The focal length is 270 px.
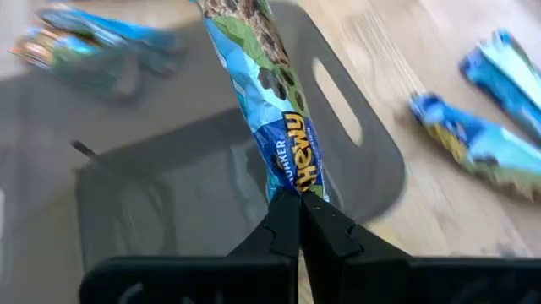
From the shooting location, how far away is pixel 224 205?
192mm

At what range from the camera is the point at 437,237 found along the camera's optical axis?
178 mm

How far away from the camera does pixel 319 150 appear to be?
108 millimetres

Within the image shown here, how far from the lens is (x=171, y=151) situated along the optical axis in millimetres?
210

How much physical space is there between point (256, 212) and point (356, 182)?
0.241 ft

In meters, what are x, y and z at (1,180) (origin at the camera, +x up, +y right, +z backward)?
(-0.021, -0.206, -0.207)

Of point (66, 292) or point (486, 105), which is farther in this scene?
point (486, 105)

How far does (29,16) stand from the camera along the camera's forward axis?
27.7cm

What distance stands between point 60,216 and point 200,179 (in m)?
0.103

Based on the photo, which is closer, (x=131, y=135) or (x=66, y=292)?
(x=66, y=292)

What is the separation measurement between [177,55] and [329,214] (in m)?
0.220

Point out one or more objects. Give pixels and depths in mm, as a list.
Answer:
- bar (291,187): 99 mm

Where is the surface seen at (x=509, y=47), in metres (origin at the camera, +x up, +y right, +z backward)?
(0.082, 0.184, -0.210)

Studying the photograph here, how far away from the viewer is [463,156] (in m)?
0.187

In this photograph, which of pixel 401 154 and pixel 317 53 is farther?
pixel 317 53

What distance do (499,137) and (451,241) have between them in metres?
0.076

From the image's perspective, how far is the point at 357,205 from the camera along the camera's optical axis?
188mm

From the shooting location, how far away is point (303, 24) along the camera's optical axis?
0.841 ft
